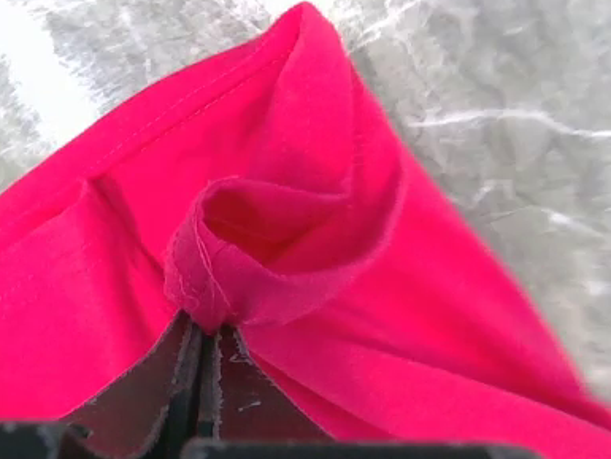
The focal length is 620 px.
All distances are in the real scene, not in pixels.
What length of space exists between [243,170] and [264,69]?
3.4 centimetres

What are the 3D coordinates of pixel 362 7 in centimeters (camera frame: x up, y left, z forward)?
(7.1, -1.8, 20.4)

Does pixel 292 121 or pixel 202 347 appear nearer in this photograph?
pixel 202 347

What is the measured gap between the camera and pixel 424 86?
213 mm

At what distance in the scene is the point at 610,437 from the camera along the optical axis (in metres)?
0.25

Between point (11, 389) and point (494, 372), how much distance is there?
0.18 m

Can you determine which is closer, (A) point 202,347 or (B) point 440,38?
(A) point 202,347

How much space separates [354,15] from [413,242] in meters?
0.08

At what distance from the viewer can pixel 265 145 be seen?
0.668 ft

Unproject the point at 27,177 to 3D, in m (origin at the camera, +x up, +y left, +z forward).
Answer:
(0.018, 0.096, 0.206)

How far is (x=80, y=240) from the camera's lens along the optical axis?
0.21 m

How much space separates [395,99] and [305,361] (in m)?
0.10

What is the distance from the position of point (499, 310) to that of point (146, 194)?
0.427 ft

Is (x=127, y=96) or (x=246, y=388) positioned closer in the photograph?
(x=246, y=388)

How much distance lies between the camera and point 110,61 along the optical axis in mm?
200

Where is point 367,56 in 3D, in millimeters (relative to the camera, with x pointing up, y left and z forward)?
(57, -20, 208)

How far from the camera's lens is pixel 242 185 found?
0.20 meters

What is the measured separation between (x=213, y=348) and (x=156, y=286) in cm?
11.3

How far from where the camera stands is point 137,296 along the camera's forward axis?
217 mm

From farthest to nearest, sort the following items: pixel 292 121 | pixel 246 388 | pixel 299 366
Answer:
pixel 299 366, pixel 292 121, pixel 246 388

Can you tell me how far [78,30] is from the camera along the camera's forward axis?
19.7cm

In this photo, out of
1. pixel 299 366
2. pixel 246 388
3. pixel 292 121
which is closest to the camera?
pixel 246 388

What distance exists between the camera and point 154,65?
0.663 feet
